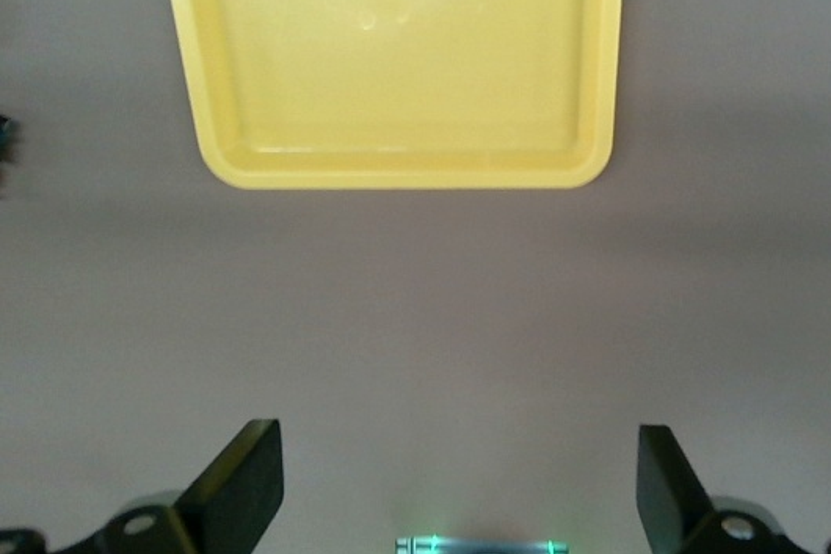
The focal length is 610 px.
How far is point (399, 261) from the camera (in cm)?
55.4
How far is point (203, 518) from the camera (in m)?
0.11
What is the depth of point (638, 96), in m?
0.50
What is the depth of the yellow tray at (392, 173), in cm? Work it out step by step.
Actual size ~ 33.4 cm
Edges: (173, 12), (620, 12)
Size in pixels = 620 - 173 = 447 px
Distance = focal length * actual size / size in pixels = 610 * 33.4 / 447 = 45.6 cm
